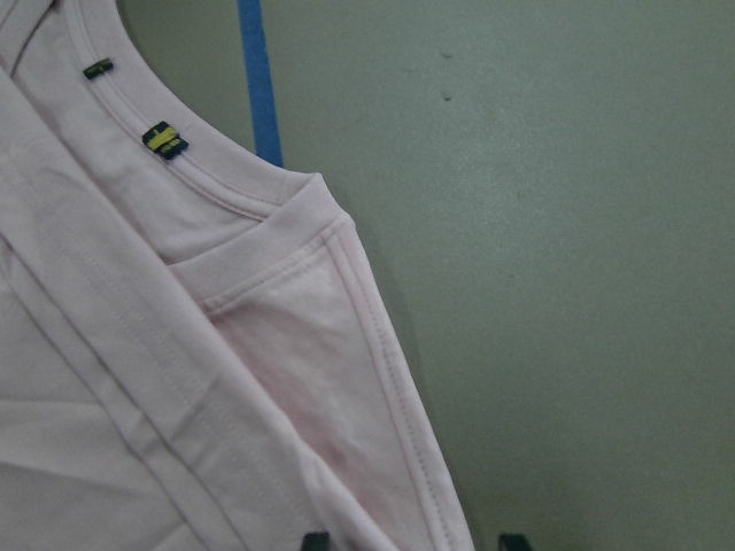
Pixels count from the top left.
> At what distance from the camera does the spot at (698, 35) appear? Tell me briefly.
Estimated at 218 mm.
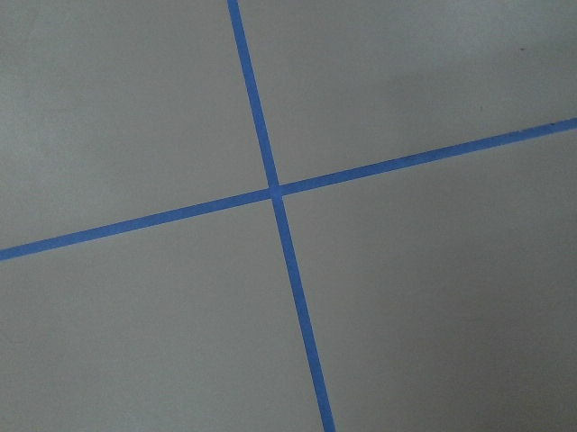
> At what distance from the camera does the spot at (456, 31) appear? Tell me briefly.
Estimated at 401 mm.
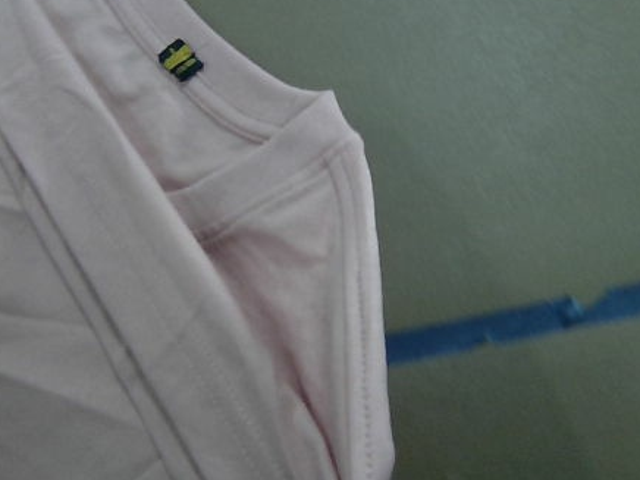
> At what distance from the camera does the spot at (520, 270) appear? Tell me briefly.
Estimated at 222 mm.
